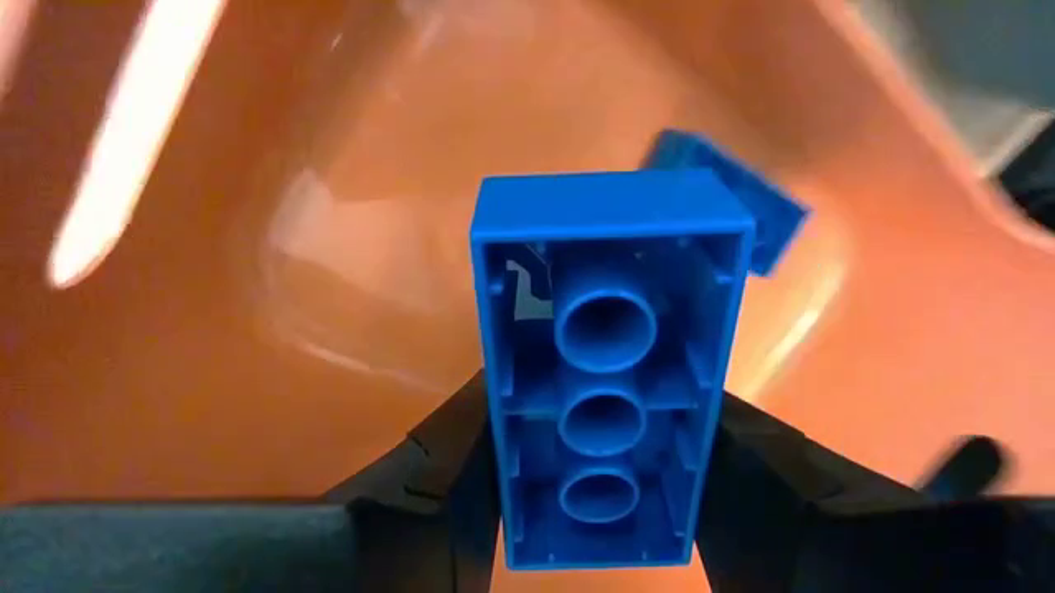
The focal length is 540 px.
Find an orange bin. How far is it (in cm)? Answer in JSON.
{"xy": [257, 343], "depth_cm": 17.5}
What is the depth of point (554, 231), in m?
0.062
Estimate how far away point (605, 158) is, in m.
0.195
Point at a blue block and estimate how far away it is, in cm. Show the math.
Pixel: (617, 256)
Opposite edges: (489, 380), (727, 357)
Apparent size = sqrt((727 - 489)**2 + (380 - 357)**2) = 239 px
Real size ~ 3.1 cm
Depth = focal length * real size / apparent size = 540 * 3.1 / 239 = 7.0 cm
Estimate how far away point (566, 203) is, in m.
0.068
